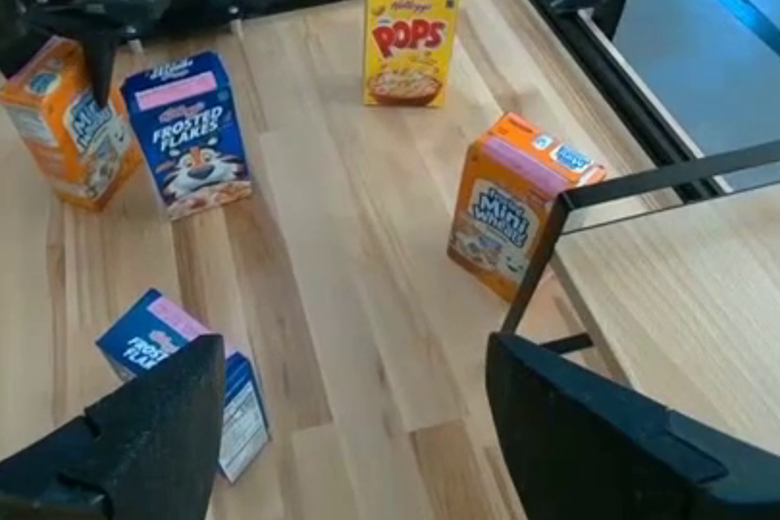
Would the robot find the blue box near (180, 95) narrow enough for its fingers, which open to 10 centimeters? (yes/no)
yes
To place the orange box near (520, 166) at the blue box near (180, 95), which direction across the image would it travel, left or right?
left
